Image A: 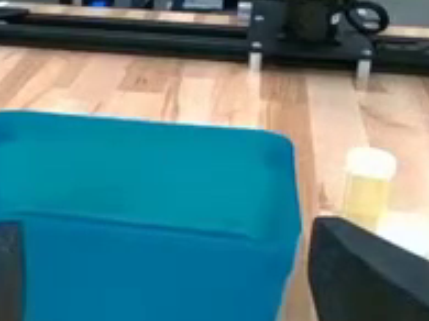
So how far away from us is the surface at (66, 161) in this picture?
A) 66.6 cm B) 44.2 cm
B
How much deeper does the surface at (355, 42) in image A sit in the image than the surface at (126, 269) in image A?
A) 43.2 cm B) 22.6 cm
A
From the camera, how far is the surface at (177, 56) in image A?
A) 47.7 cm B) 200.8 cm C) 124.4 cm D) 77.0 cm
D
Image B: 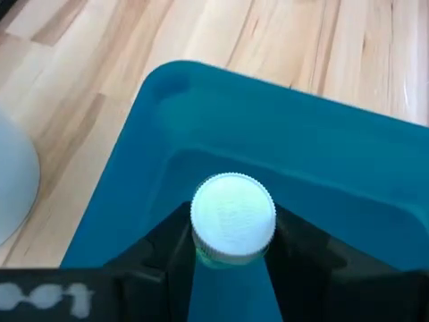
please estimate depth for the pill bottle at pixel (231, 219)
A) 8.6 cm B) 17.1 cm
A
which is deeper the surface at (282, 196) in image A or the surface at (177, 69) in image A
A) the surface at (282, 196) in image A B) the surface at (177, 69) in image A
B
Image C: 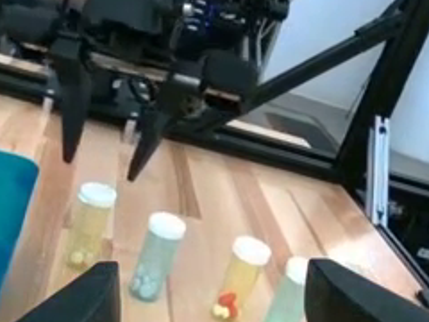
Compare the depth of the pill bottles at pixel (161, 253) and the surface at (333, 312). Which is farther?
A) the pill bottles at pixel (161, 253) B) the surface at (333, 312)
A
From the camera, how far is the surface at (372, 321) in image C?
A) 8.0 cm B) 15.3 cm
A
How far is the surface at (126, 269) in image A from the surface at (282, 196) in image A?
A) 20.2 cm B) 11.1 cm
B
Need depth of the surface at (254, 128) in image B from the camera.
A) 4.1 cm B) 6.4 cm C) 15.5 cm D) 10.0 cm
C
